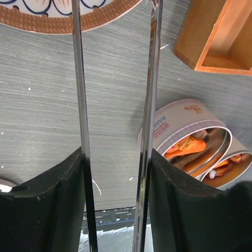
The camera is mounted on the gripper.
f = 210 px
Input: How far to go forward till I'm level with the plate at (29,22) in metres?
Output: Around 0.082 meters
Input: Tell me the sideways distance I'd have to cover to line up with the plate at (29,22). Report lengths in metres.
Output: 0.068 meters left
